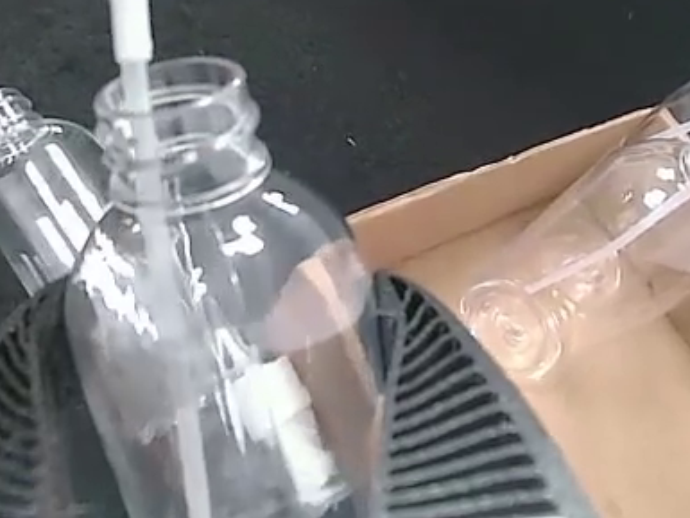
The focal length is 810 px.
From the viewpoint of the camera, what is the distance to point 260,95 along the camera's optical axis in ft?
0.97

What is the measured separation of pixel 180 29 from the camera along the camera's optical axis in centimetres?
29.9

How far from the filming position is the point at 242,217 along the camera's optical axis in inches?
4.61

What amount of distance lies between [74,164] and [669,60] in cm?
27.8

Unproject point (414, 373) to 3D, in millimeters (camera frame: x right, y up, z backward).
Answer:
(9, -16, -114)

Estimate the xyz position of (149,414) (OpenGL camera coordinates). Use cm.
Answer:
(-2.9, -2.3, -12.0)

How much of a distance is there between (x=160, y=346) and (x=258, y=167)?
1.18 inches

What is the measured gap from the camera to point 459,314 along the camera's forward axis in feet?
0.91

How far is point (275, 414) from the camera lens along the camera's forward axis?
4.75 inches

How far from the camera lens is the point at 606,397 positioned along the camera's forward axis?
0.925 ft

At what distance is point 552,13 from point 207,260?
0.30 meters

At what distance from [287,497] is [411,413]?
2.8 cm

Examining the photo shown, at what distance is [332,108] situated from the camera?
0.999ft

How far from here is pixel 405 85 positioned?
0.32 metres

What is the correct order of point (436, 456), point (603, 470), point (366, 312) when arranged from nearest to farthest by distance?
point (436, 456)
point (366, 312)
point (603, 470)

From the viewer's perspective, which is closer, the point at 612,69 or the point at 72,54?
the point at 72,54

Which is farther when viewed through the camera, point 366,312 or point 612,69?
point 612,69

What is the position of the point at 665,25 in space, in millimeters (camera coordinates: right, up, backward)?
(147, 108, -389)

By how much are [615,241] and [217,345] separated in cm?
14.3

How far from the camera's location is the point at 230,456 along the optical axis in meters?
0.12

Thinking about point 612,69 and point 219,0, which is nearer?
point 219,0

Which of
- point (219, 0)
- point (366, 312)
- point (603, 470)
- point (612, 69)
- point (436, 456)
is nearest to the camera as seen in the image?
point (436, 456)
